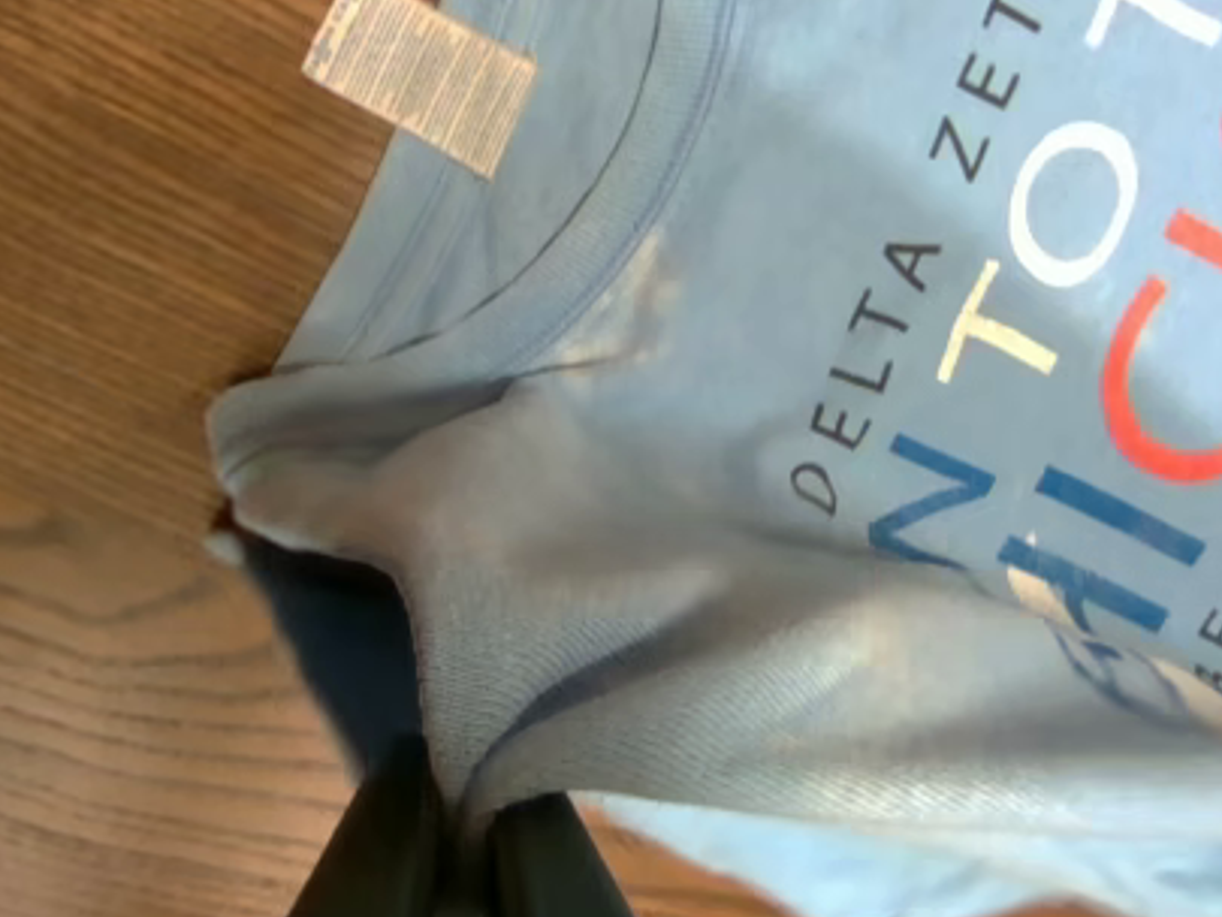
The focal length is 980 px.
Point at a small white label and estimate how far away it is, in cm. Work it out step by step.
Pixel: (399, 58)
Opposite edges: (325, 18), (516, 123)
Apparent size = √((516 − 325)² + (123 − 18)²) = 218 px
Physical size ≈ 4.8 cm
Distance from the camera = focal length × physical size / apparent size = 980 × 4.8 / 218 = 21.6 cm
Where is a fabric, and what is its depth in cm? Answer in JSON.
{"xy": [849, 420], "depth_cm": 24.8}
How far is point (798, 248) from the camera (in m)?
0.24
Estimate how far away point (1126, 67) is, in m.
0.24
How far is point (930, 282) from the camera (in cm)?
24.2
